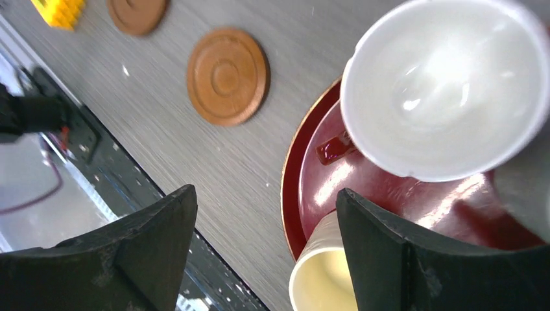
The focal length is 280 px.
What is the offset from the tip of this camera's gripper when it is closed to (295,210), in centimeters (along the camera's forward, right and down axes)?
(15.8, 2.9, 3.8)

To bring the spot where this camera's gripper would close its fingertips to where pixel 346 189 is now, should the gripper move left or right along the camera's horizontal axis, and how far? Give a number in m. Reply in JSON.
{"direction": "right", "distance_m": 0.040}

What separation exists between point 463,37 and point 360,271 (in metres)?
0.164

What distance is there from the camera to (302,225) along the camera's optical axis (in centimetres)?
31.2

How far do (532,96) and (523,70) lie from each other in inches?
0.84

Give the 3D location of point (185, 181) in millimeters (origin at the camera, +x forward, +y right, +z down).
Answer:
(385, -118, 30)

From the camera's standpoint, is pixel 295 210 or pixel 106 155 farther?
pixel 106 155

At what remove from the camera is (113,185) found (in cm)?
45.0

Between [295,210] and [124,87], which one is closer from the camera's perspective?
[295,210]

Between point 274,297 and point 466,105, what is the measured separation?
0.294 meters

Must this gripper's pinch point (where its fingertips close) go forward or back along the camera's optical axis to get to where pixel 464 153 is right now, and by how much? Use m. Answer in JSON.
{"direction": "forward", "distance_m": 0.033}

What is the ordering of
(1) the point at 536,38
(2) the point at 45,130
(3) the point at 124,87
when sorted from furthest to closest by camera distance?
(2) the point at 45,130
(3) the point at 124,87
(1) the point at 536,38

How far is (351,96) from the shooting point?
0.197m

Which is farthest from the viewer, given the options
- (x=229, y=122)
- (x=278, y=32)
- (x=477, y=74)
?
(x=229, y=122)

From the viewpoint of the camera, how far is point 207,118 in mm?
340

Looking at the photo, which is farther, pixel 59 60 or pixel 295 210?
pixel 59 60

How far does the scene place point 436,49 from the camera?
0.641ft

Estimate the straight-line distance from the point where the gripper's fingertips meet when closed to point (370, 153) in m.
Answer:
0.086

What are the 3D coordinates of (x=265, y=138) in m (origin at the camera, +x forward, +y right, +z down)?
(0.322, -0.007, -0.024)

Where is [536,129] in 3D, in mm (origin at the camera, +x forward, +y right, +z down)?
(160, 152, -17)

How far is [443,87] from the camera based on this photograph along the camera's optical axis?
0.223 meters

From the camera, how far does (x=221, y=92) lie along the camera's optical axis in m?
0.331

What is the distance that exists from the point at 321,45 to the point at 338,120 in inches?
3.03

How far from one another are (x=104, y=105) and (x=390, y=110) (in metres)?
0.417

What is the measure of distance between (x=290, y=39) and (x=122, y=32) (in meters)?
0.249

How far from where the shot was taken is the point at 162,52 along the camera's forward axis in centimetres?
36.9

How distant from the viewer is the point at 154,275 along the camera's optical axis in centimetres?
9.5
